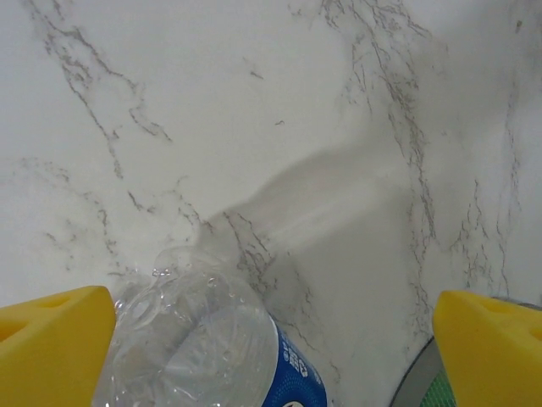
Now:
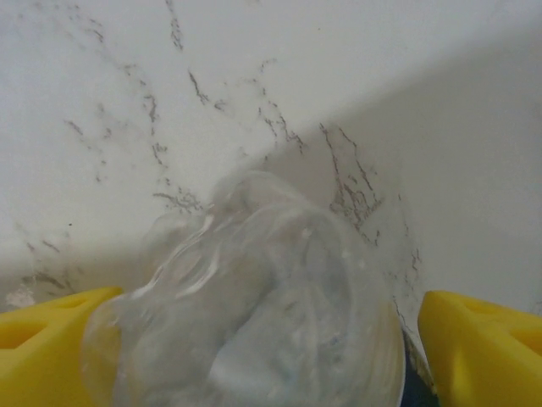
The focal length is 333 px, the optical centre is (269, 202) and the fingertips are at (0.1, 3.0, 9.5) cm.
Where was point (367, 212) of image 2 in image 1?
[265, 266]
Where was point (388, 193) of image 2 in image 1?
[279, 252]
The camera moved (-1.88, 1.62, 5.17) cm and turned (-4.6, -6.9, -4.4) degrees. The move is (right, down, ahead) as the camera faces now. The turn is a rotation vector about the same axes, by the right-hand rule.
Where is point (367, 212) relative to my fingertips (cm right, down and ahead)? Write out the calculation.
Same point in image 1: (265, 266)
Lens distortion: small
With the camera's turn undone = (265, 266) rotated by (4.6, 6.9, 4.4) degrees = (301, 240)
Disparity in x = 301 - 367 = -66 px
Pixels from centre = 301 - 269 = 32 px
Depth = (focal length × move right - pixels from centre × move ahead) / disparity = (333 × (-1.88) - 32 × 5.17) / (-66) = (-626.04 - 165.44) / (-66) = -791.48 / (-66) = 12.0 cm
Right of the camera = (x - centre x) × depth / focal length = (367 - 269) × 12.0 / 333 = 3.5 cm
Down from the camera = (y - centre y) × depth / focal length = (212 - 202) × 12.0 / 333 = 0.4 cm
Offset = (right, down, depth) - fingertips = (3.5, 0.4, 12.0) - (0.1, 3.0, 9.5) = (3.4, -2.6, 2.5) cm
If I closed now, would that point be between the fingertips? no
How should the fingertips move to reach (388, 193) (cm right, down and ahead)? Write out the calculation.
Same point in image 1: (279, 252)
Lens distortion: small
With the camera's turn undone = (279, 252) rotated by (4.6, 6.9, 4.4) degrees = (316, 227)
Disparity in x = 316 - 388 = -72 px
Pixels from centre = 316 - 269 = 47 px
Depth = (focal length × move right - pixels from centre × move ahead) / disparity = (333 × (-1.88) - 47 × 5.17) / (-72) = (-626.04 - 242.99) / (-72) = -869.03 / (-72) = 12.1 cm
Right of the camera = (x - centre x) × depth / focal length = (388 - 269) × 12.1 / 333 = 4.3 cm
Down from the camera = (y - centre y) × depth / focal length = (193 - 202) × 12.1 / 333 = -0.3 cm
Offset = (right, down, depth) - fingertips = (4.3, -0.3, 12.1) - (0.1, 3.0, 9.5) = (4.2, -3.3, 2.6) cm
If I closed now, would that point be between the fingertips? no
